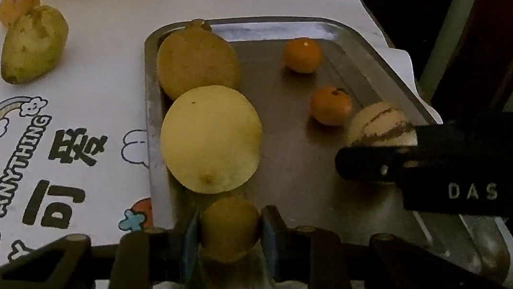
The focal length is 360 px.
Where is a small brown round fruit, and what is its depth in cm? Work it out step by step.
Location: (329, 103)
Endpoints: (310, 106), (352, 106)
Apparent span = 352 - 310 = 42 px
Physical span ≈ 3.0 cm
Distance = focal length · physical span / apparent span = 360 · 3.0 / 42 = 25.7 cm
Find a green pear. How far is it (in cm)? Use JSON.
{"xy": [34, 42], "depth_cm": 23.8}
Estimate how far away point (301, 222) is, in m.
0.193
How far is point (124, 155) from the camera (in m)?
0.217
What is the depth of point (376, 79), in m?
0.293
